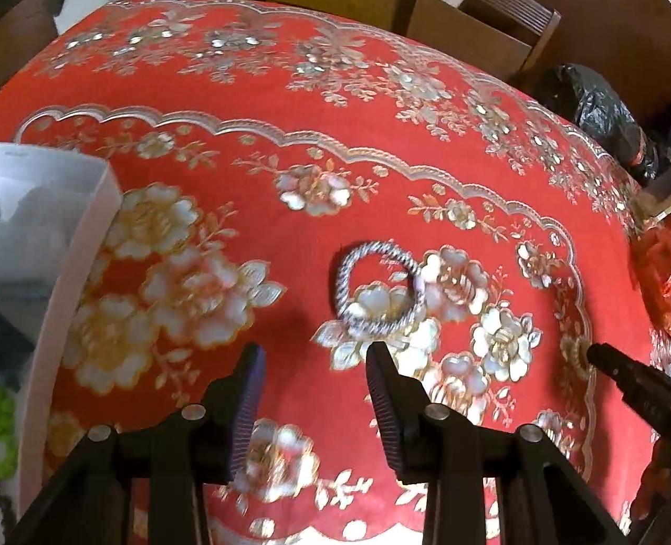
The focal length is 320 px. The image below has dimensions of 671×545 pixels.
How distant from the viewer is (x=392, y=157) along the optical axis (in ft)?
0.81

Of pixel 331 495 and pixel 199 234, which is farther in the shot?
pixel 199 234

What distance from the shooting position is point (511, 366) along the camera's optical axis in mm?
200

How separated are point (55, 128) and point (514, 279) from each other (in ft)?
1.32

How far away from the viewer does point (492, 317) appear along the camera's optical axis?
211 mm

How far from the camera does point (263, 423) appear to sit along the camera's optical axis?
0.482 feet

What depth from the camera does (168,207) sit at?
17.7cm

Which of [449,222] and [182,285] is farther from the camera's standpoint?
[449,222]

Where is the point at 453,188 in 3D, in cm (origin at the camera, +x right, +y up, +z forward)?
(9.9, 6.9, 25.1)

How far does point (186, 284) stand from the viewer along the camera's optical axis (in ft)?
0.54

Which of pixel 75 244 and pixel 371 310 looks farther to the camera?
pixel 371 310

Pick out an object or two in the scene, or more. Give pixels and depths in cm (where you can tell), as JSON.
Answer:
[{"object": "red tablecloth", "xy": [223, 89], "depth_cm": 23.1}, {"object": "silver bracelet", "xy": [378, 287]}, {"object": "white tray", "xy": [75, 251], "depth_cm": 12.4}, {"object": "grey pouch", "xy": [20, 241]}]

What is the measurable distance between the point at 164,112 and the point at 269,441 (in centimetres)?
24.3

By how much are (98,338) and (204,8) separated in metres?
0.42

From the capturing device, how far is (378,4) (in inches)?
23.32

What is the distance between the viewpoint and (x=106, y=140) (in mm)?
182

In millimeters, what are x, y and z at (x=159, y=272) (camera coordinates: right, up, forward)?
(-98, 0, 161)

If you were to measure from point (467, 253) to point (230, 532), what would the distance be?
0.24m
